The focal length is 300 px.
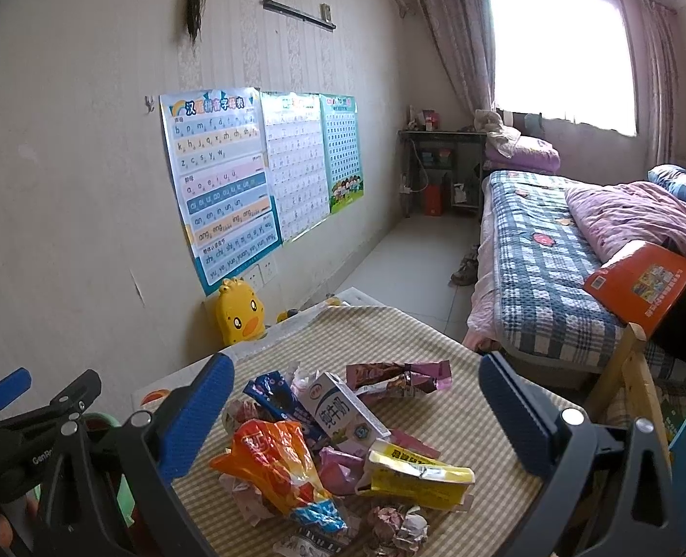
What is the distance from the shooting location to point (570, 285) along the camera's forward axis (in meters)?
0.508

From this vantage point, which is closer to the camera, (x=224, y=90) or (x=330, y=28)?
(x=224, y=90)

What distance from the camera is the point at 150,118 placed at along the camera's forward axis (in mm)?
539

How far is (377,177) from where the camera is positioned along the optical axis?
1.845 m

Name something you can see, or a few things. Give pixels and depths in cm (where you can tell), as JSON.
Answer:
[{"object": "checked cloth", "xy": [436, 354], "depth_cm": 47.2}, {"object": "wooden chair", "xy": [626, 383]}, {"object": "white milk carton", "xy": [342, 415], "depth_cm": 32.9}, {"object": "yellow duck toy", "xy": [240, 315], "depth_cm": 84.9}, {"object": "purple wrapper", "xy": [400, 376], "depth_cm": 38.2}, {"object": "orange book", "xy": [640, 286]}]

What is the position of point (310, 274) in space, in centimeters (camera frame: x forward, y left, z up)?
(132.2, 14.4, 1.6)

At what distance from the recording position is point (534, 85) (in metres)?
1.713

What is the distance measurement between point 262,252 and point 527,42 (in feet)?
8.724

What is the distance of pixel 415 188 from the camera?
2.356 meters

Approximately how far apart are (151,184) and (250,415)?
0.598 m

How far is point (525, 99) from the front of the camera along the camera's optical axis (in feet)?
5.957

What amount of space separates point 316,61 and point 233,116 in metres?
0.573

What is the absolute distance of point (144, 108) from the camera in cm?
51.4

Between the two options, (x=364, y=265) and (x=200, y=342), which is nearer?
(x=200, y=342)

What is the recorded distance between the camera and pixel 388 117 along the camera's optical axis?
1.864 metres

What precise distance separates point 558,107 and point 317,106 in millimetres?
2100

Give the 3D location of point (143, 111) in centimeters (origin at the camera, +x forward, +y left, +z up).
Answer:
(51.4, 48.7, 39.4)

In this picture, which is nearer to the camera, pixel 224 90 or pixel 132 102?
pixel 132 102
